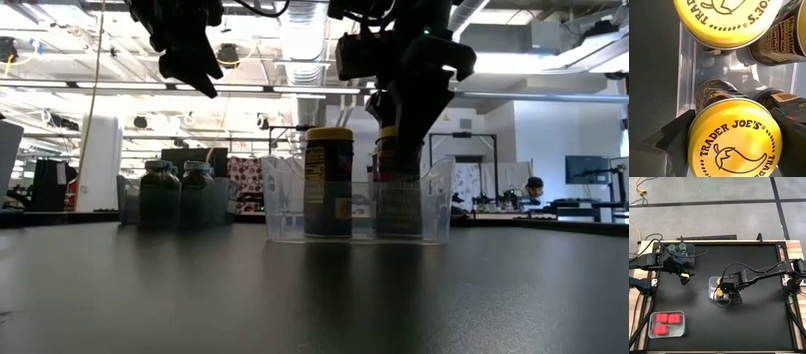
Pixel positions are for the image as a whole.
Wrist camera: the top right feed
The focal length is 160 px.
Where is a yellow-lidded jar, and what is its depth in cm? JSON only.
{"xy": [733, 142], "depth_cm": 7.7}
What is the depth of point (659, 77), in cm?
18.7
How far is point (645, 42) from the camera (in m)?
0.180
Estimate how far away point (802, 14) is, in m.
0.078
